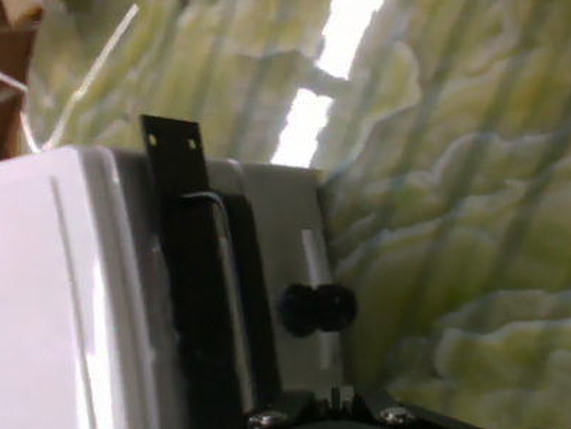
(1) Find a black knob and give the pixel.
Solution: (323, 308)
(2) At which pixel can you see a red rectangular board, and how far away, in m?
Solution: not found
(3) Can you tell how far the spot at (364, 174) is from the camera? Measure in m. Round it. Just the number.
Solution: 0.41
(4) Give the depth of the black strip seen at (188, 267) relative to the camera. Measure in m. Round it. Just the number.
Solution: 0.27
